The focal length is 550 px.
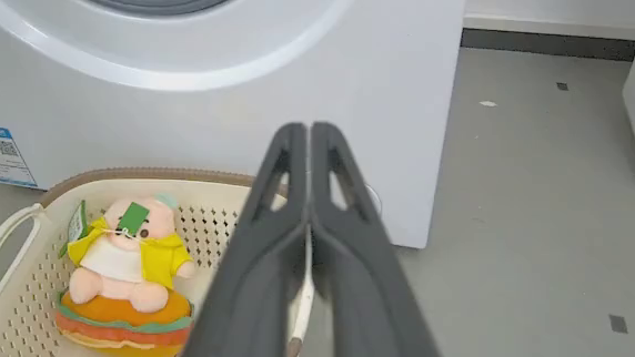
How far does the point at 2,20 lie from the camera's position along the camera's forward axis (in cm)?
55.4

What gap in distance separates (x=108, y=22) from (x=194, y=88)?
113 mm

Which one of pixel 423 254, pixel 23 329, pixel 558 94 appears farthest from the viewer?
pixel 558 94

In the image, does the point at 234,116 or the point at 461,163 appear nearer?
the point at 234,116

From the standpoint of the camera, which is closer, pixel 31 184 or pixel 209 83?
pixel 209 83

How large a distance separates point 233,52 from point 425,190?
0.252 metres

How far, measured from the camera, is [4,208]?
777mm

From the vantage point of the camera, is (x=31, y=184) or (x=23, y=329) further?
(x=31, y=184)

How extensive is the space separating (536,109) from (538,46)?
16.1cm

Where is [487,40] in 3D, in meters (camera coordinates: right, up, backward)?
(0.315, 0.258, -1.000)

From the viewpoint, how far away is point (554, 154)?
82.7 cm

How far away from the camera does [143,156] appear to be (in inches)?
25.72

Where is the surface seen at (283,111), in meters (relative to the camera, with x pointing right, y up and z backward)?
(-0.036, 0.070, -0.558)

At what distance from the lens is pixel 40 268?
1.873 ft

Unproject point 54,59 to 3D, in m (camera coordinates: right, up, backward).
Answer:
(-0.287, 0.130, -0.573)

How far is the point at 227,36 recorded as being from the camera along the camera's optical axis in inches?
20.72

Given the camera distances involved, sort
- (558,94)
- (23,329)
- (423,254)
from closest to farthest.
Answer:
(23,329)
(423,254)
(558,94)

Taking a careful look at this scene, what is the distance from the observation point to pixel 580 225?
737mm

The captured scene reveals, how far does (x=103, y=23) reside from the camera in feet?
1.797

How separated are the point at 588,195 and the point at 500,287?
0.701ft

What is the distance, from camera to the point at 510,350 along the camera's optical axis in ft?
2.033

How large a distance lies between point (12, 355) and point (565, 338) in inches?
22.28
